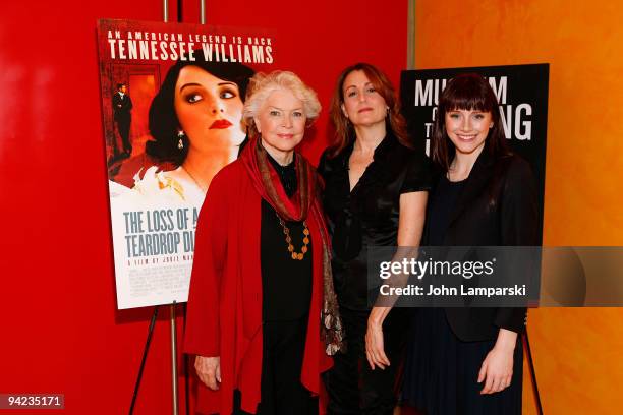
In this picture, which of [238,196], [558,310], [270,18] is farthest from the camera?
[270,18]

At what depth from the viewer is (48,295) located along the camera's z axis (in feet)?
9.37

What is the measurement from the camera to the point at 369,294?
88.8 inches

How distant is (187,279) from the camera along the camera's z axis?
250 centimetres

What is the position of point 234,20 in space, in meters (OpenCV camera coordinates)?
(-0.42, -1.03, 3.10)

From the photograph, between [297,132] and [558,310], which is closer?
[297,132]

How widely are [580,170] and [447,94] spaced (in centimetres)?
80

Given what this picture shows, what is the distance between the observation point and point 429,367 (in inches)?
86.7

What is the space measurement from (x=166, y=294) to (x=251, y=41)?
46.5 inches

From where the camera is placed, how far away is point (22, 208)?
2773mm

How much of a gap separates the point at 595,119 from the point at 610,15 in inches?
16.2

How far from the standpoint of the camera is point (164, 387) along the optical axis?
3.17 m

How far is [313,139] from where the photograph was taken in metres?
3.36

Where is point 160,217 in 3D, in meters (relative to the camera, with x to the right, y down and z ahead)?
(-0.64, 0.04, 2.41)

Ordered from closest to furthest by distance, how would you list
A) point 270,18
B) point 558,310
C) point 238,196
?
point 238,196, point 558,310, point 270,18

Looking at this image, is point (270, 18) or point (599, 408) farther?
point (270, 18)

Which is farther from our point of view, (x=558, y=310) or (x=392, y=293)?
(x=558, y=310)

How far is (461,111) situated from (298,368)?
1.16 meters

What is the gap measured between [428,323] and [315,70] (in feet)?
5.73

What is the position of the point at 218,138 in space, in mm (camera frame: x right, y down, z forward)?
(-407, -300, 2467)

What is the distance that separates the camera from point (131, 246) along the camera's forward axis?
2.37 metres

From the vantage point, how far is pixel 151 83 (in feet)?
7.68

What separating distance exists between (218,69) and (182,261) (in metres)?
0.85
